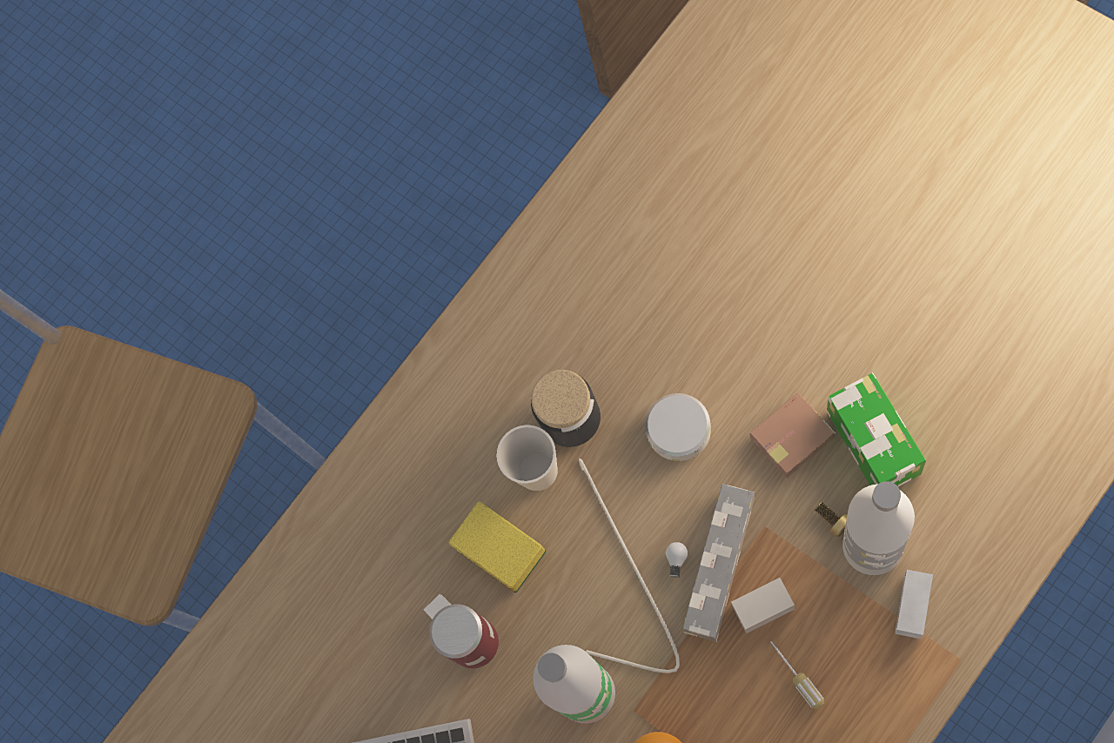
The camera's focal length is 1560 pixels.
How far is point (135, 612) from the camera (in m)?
2.591
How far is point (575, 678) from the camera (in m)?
1.758
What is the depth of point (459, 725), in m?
1.977
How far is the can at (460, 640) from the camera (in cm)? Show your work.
Physical size ≈ 6.4 cm
Edge pixels: (449, 658), (478, 614)
Size in pixels = sqrt((478 - 449)^2 + (658 - 614)^2) = 53 px
Distance = focal length * physical size / size in pixels = 1560 * 6.4 / 53 = 188.4 cm
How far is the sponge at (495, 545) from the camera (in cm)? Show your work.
Physical size ≈ 11.0 cm
Edge pixels: (463, 522), (531, 571)
Size in pixels = sqrt((531 - 463)^2 + (571 - 522)^2) = 84 px
Distance = focal length * physical size / size in pixels = 1560 * 11.0 / 84 = 204.3 cm
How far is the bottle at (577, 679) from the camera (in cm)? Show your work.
Physical size ≈ 7.3 cm
Edge pixels: (556, 711), (592, 658)
Size in pixels = sqrt((592 - 556)^2 + (711 - 658)^2) = 64 px
Distance = focal length * physical size / size in pixels = 1560 * 7.3 / 64 = 177.9 cm
